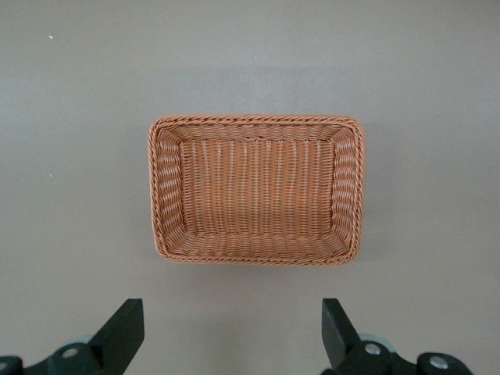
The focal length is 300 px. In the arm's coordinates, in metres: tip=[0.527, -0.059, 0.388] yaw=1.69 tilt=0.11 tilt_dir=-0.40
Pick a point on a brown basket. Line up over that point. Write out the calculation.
Brown basket: pixel (258, 189)
Going straight down, the gripper lands at: (258, 185)
Offset right in the image ≈ -0.002 m
Offset up in the image ≈ -0.007 m
Image right, in the arm's axes = (cos(yaw), sin(yaw)) = (cos(1.69), sin(1.69)) = (-0.119, 0.993)
Image up, in the arm's axes = (-sin(yaw), cos(yaw)) = (-0.993, -0.119)
Move = offset right × image right + offset up × image up = -0.002 × (-0.119, 0.993) + (-0.007) × (-0.993, -0.119) = (0.007, -0.001) m
New position = tip + move = (0.527, -0.059) + (0.007, -0.001) = (0.534, -0.060) m
Distance to move = √(0.007² + (-0.001)²) = 0.007 m
Lined up before moving (within 0.02 m)? 0.007 < 0.02, so yes
